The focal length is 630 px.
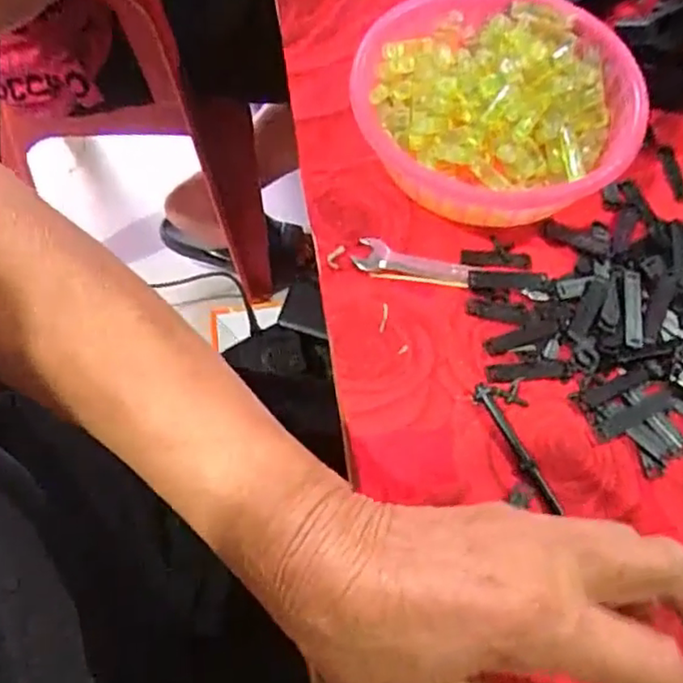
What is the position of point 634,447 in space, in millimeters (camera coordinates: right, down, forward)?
(155, 56, 322)

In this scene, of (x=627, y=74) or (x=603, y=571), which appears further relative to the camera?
(x=627, y=74)

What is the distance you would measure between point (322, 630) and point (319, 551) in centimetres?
2.5

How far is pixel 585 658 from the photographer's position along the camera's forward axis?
0.583ft

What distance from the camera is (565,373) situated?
1.119ft

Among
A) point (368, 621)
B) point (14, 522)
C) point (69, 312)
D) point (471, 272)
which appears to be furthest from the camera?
point (471, 272)

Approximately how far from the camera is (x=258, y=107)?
2.365 ft

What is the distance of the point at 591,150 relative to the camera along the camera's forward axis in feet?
1.277

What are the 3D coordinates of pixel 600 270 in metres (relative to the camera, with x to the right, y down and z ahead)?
(0.152, -0.041, 0.364)

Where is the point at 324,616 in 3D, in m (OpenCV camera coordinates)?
(-0.006, 0.089, 0.196)

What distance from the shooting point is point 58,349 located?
228mm

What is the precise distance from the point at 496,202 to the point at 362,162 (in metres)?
0.102

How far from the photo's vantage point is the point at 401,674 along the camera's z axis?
187 mm

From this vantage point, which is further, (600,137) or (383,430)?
(600,137)

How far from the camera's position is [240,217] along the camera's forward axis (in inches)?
35.69

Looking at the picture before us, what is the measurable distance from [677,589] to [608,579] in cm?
2.5

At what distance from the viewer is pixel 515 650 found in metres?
0.178

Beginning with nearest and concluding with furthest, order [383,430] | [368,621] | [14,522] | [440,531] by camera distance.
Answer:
[368,621]
[440,531]
[14,522]
[383,430]

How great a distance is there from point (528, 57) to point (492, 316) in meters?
0.172

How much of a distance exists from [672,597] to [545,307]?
189 millimetres

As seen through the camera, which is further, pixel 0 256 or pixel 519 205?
pixel 519 205

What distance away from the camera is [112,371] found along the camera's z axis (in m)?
0.224

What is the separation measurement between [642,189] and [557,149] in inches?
2.58
